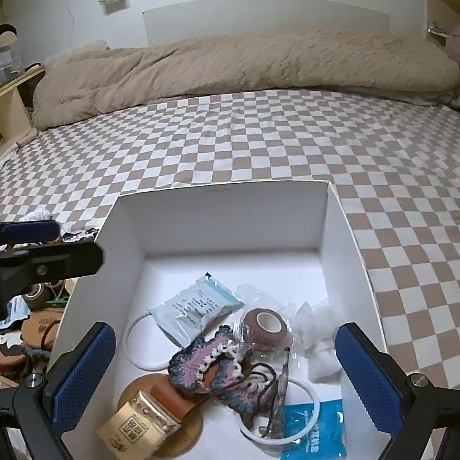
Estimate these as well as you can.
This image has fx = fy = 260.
### After a quarter turn clockwise, is the cork disc at (183,439) below or above the brown tape roll at (265,327)?
above

### Once the picture is rotated 180 degrees, which would have the smaller top-origin y pixel value, the cork disc at (183,439) or the brown tape roll at (265,327)?
the cork disc

### If the brown tape roll at (265,327) were turned to face toward the cork disc at (183,439), which way would it face in the image, left or right?
left

